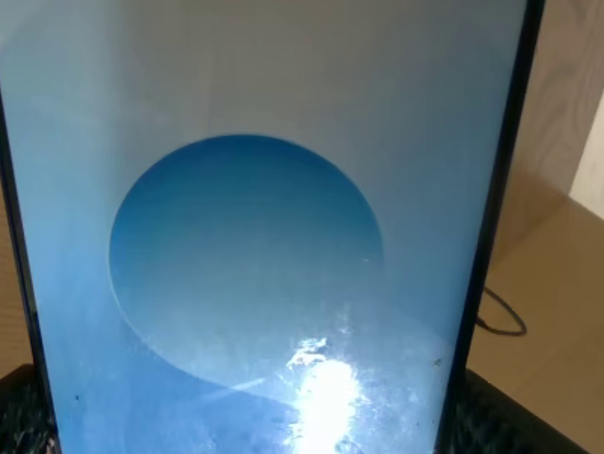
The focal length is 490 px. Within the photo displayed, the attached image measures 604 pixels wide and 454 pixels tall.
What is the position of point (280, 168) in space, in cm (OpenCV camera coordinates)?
(-0.3, -0.9, 7.5)

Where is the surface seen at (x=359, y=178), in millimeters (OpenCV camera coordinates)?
(8, -7, 76)

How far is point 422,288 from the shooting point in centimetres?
8.3

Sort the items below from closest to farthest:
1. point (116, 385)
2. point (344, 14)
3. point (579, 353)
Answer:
point (344, 14) → point (116, 385) → point (579, 353)

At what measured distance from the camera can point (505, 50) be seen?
6.9cm

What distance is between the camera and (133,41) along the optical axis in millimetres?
67

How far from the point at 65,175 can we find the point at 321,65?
4.2 cm

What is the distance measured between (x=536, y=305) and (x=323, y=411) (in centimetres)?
91.0

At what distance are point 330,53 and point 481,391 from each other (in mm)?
60

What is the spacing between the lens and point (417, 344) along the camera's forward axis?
0.285 feet

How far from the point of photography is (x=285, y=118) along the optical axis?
7.2cm

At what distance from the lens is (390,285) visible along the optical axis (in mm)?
83

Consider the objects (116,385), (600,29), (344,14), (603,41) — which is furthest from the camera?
(603,41)

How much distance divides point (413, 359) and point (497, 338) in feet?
2.949

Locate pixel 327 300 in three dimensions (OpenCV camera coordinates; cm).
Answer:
(0.4, 1.2, 8.3)

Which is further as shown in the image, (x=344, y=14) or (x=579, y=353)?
(x=579, y=353)

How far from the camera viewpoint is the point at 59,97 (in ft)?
0.225

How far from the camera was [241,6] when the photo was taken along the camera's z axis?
0.066m

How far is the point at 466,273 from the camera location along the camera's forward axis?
0.083 meters

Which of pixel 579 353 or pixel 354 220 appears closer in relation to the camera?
pixel 354 220

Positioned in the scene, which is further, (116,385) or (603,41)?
(603,41)

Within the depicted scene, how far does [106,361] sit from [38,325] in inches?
0.54
